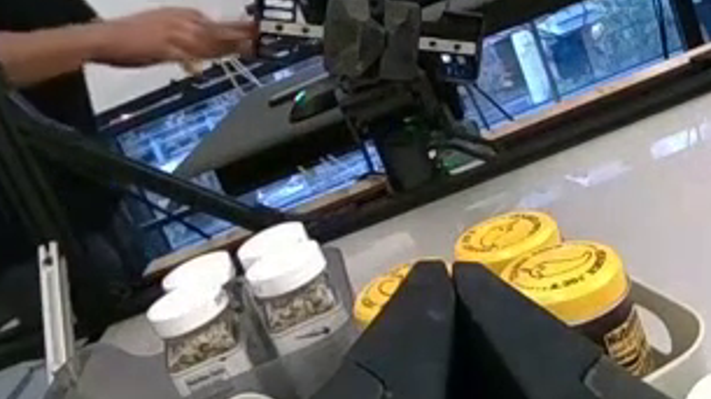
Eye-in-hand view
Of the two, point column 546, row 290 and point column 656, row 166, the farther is point column 656, row 166.
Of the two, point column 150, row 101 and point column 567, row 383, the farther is point column 150, row 101.
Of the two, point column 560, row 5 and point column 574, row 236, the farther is point column 560, row 5.
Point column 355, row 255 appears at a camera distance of 721 mm.
